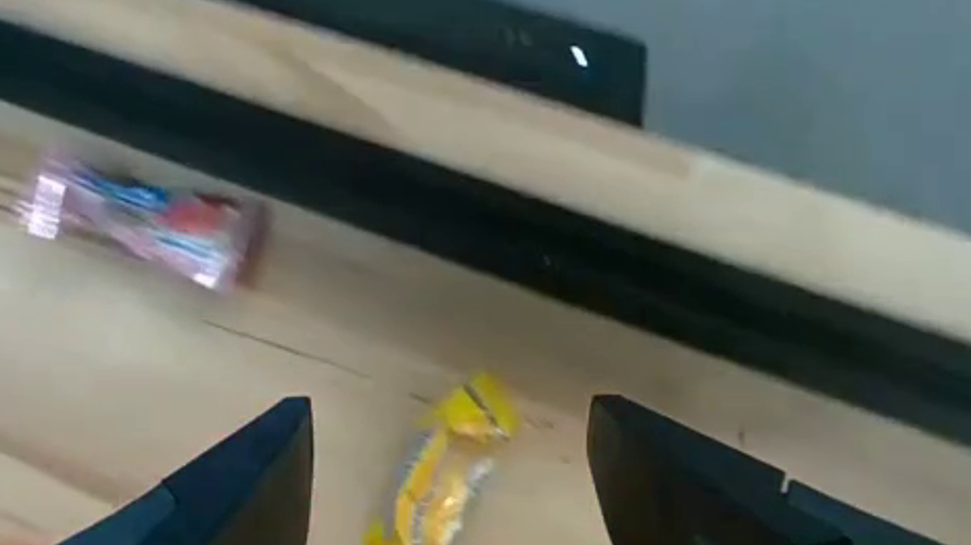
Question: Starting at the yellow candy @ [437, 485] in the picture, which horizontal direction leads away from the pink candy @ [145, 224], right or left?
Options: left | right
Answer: right

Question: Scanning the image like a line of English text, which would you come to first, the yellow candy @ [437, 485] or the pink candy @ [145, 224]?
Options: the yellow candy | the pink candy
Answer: the pink candy

